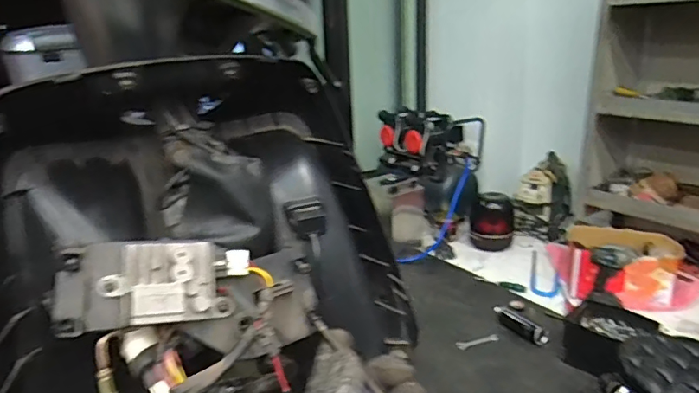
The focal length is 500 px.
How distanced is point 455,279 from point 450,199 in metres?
0.465

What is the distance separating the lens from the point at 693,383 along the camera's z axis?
1.096m

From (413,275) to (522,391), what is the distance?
0.615 metres

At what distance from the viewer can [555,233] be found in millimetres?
2168

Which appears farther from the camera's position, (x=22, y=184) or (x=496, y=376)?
(x=496, y=376)

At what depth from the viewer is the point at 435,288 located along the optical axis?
184.7 cm

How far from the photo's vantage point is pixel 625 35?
193.7 cm

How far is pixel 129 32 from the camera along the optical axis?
0.417 m

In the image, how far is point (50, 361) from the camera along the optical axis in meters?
0.434

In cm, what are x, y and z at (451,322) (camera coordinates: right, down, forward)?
(33.6, 41.6, 163.3)

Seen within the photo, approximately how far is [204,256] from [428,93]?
101.81 inches

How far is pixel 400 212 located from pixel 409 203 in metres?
0.058

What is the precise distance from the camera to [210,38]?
456mm

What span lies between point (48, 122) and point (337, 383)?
0.338 metres

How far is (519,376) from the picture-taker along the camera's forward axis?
4.650 feet

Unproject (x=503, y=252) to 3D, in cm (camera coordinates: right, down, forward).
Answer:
(65.1, 23.5, 208.3)

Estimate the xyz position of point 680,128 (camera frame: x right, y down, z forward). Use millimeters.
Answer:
(1268, -260, 1898)

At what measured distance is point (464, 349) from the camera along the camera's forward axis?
1520 millimetres

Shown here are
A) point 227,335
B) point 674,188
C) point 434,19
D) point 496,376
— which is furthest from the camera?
point 434,19

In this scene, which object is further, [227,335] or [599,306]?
[599,306]

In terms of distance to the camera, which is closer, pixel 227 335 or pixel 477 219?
pixel 227 335

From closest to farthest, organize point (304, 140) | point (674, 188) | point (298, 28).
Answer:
1. point (298, 28)
2. point (304, 140)
3. point (674, 188)

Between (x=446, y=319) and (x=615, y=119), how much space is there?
1103mm
